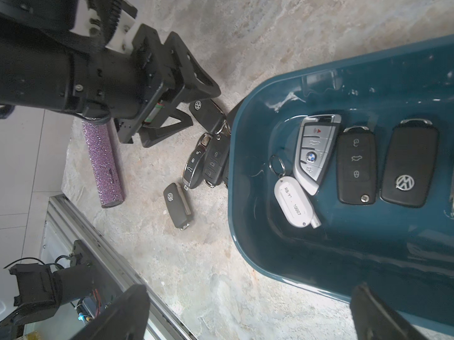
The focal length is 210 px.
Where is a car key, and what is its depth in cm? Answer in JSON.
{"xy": [355, 143], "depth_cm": 19.7}
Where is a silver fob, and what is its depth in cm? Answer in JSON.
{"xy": [320, 127], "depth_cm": 21.7}
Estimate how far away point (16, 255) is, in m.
0.616
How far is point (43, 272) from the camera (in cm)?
39.9
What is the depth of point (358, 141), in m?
0.196
